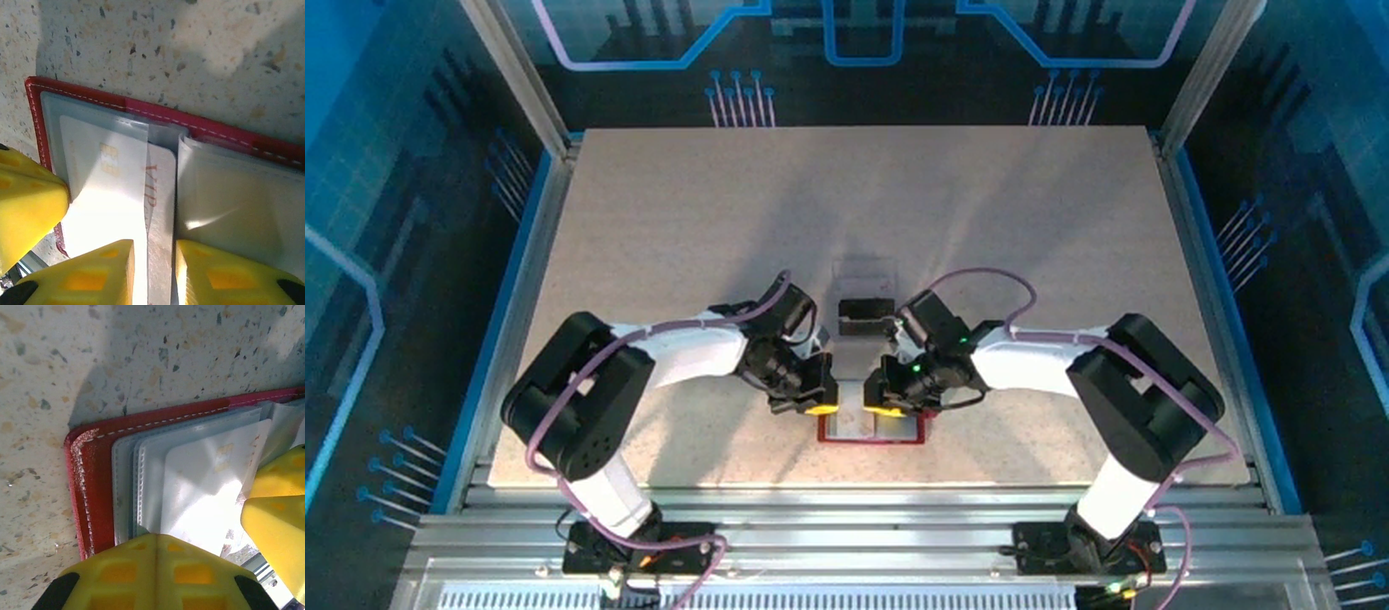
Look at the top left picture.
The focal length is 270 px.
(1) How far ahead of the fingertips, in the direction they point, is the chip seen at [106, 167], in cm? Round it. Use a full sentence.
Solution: Only counting the approach direction, the chip seen at [106, 167] is forward of the fingertip plane by 2 centimeters.
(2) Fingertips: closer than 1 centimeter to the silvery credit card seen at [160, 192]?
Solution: no
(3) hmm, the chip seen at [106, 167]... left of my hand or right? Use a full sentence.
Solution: The lateral correction needed for the chip seen at [106, 167] is to the left.
